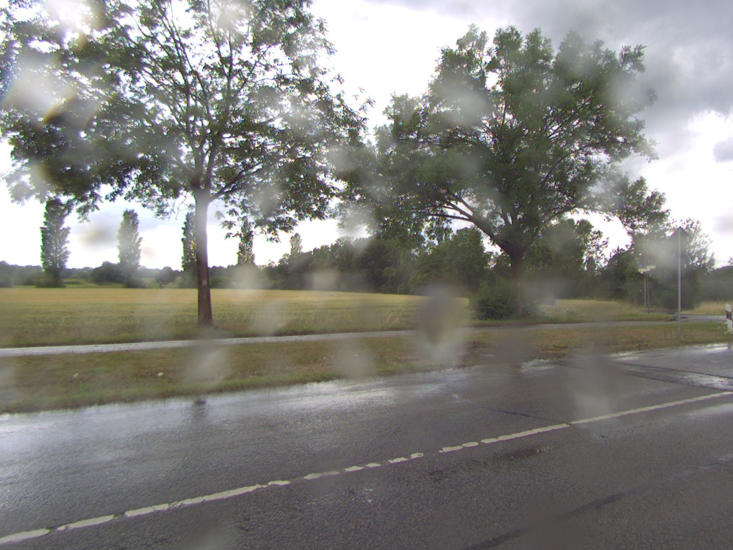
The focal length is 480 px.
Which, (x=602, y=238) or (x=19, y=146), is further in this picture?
(x=602, y=238)

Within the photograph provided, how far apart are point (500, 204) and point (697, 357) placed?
10696mm

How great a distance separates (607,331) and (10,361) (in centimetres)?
1558

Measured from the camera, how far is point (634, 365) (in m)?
8.57

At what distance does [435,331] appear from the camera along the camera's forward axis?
14186mm

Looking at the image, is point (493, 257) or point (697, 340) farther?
point (493, 257)

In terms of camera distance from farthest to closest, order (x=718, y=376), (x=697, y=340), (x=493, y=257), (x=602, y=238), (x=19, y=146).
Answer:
(x=493, y=257) → (x=602, y=238) → (x=697, y=340) → (x=19, y=146) → (x=718, y=376)

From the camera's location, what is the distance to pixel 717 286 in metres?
57.6

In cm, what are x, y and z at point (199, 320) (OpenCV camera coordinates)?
(-552, 144, 1584)

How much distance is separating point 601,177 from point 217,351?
19726mm

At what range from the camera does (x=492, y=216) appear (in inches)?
905

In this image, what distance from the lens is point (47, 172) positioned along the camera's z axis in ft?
34.2

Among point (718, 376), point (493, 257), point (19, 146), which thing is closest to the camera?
point (718, 376)

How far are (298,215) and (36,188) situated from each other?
927cm

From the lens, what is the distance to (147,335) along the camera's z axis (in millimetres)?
13923

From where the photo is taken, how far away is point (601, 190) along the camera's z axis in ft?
69.2

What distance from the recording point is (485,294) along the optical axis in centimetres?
2140

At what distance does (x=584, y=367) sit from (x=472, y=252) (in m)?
71.0

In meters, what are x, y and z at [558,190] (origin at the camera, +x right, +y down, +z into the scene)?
(9.88, -4.16, 24.60)

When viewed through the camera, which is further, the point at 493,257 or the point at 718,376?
the point at 493,257

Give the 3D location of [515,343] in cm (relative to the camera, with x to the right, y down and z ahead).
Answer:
(389, 172, 1246)

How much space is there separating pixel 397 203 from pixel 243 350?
11.3 metres

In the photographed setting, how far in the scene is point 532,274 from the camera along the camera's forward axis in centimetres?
7143
